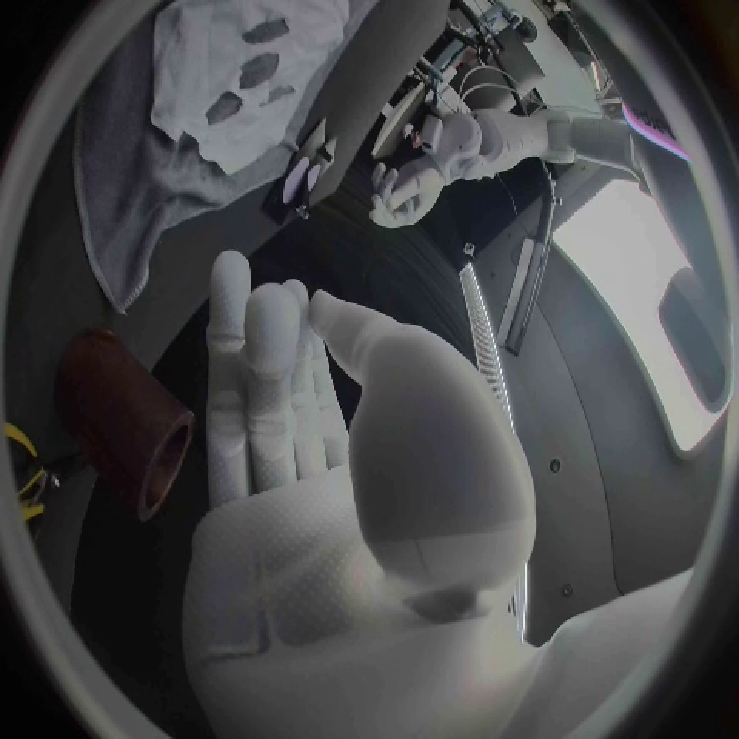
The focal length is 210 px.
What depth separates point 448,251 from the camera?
8.731 feet

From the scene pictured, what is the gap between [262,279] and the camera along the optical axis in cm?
73.8

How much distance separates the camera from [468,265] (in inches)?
104.88

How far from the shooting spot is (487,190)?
1.888 m

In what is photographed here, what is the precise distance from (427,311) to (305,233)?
990 mm

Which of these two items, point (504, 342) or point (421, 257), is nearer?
point (504, 342)

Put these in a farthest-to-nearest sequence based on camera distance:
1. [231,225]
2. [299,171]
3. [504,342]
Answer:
[504,342]
[299,171]
[231,225]

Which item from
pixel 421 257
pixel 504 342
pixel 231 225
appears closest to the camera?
pixel 231 225

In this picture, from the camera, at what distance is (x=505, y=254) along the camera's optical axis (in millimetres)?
2010

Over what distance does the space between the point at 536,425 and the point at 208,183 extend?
179.2 cm

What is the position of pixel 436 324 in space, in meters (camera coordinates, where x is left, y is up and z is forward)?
(-0.576, 0.281, 1.559)

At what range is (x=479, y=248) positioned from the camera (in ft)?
8.110

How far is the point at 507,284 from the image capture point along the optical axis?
6.168 ft

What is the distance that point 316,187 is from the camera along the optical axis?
50.2cm

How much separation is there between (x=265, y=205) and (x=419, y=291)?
145.1 cm

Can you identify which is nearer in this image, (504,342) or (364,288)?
(504,342)

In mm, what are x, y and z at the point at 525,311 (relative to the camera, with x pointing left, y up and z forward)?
(-536, 151, 553)

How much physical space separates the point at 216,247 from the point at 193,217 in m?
0.087

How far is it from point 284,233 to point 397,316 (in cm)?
74.4

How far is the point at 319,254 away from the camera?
100.6 cm

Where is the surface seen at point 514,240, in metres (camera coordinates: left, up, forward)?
(-1.807, 1.221, 1.906)

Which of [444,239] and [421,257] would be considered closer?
[421,257]

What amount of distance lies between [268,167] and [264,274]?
23.45 inches
